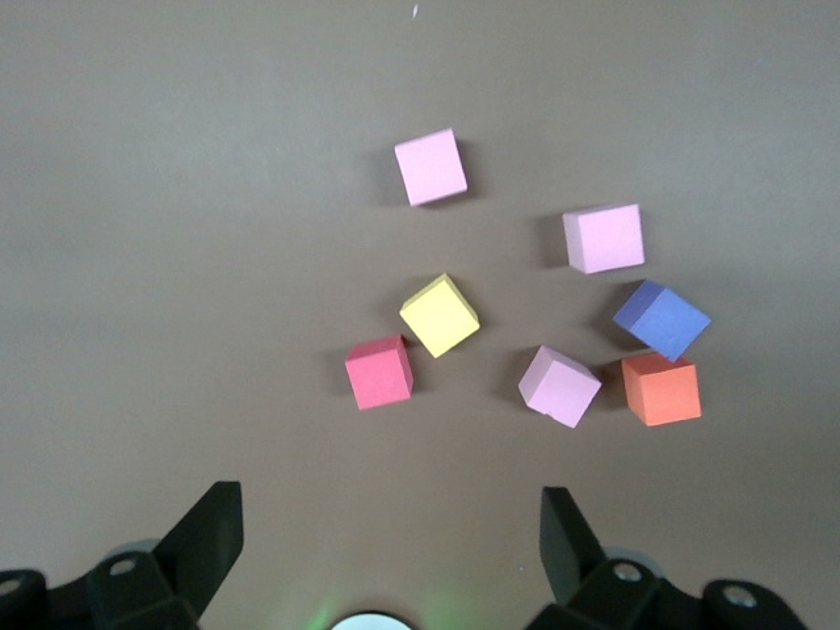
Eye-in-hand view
In this picture, the purple block at pixel x=558, y=387 is left of the gripper or right?
Answer:
Right.
left or right of the gripper, the pink block at pixel x=429, y=163?
Answer:
Hmm, right.
Given the gripper's current pointing direction, how far ahead of the fingertips is the purple block at pixel x=558, y=387? No need to be exact.
Answer:
I'd say 39 cm.
In this image, is the yellow cube less than 28 cm from the tips of the fingers?
Answer:
no
Along the tool's pointing axis, how far past the tip is the pink block at pixel x=429, y=163? No need to be exact.
Answer:
36 cm from the fingertips.
